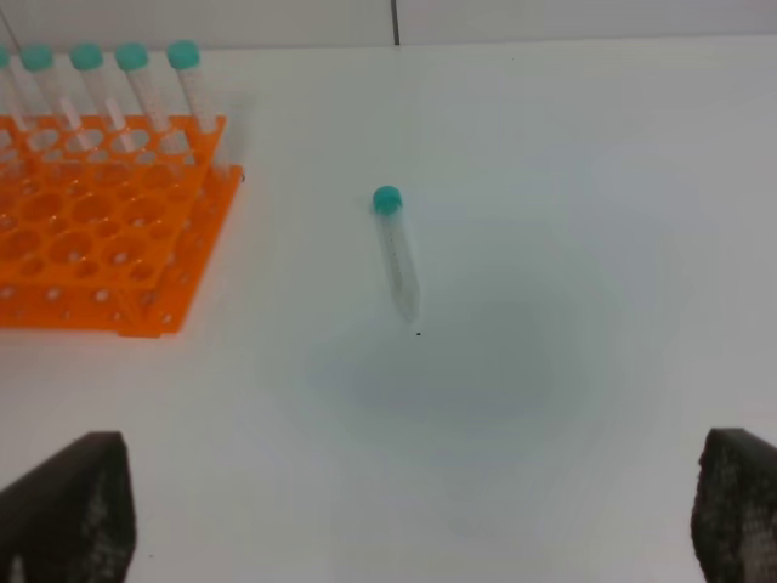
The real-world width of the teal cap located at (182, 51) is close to 2 centimeters.
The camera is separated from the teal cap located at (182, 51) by 51 centimeters.
